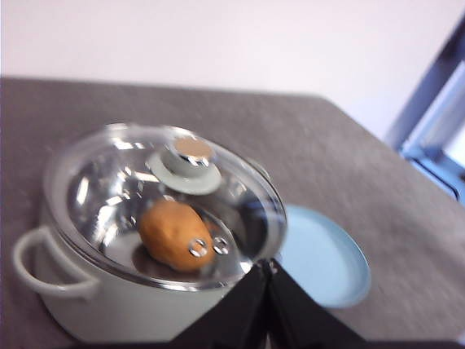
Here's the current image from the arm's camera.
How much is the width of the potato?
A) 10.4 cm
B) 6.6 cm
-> B
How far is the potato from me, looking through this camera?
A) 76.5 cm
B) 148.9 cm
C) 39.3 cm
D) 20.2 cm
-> C
